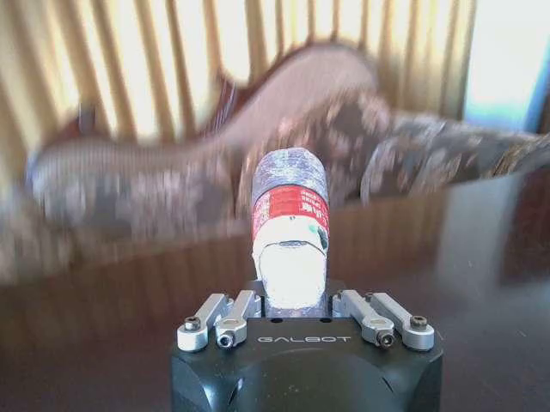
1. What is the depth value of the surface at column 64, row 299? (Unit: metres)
0.331 metres
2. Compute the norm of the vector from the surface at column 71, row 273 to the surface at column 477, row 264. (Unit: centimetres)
42.9 centimetres
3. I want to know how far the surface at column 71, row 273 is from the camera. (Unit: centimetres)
37.3 centimetres
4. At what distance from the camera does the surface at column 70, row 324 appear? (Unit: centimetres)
29.8 centimetres
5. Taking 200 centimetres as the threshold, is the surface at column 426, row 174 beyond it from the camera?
no
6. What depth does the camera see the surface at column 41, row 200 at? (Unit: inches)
47.1 inches
